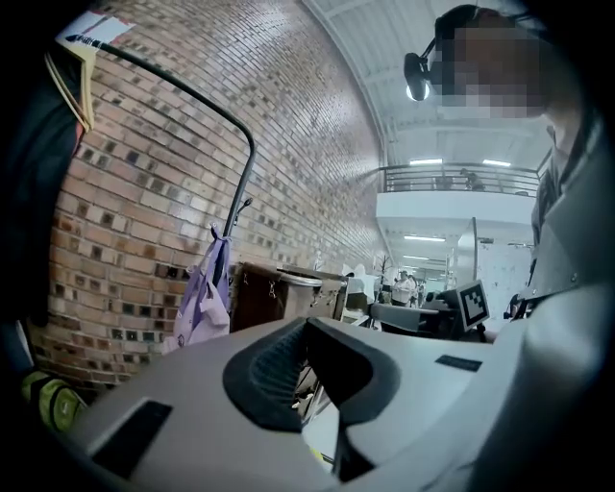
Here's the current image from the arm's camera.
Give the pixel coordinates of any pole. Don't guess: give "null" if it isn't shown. (x=241, y=187)
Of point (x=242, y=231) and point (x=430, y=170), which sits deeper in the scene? point (x=430, y=170)
